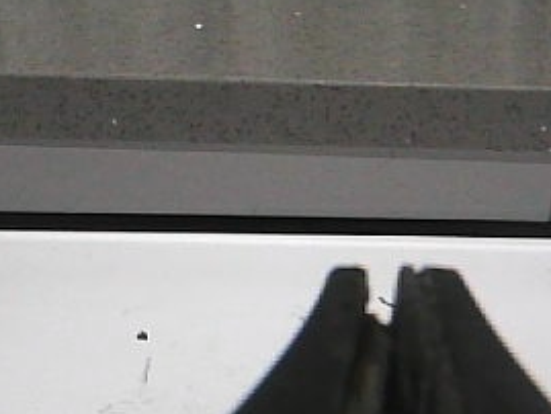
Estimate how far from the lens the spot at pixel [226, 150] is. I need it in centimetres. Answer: About 59 cm.
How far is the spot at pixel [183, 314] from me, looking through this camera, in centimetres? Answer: About 52 cm.
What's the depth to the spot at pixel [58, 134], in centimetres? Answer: About 59 cm.
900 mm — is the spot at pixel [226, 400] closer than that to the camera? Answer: Yes.
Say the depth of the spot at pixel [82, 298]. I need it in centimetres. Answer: About 54 cm.
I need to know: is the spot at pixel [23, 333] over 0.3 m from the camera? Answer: Yes.
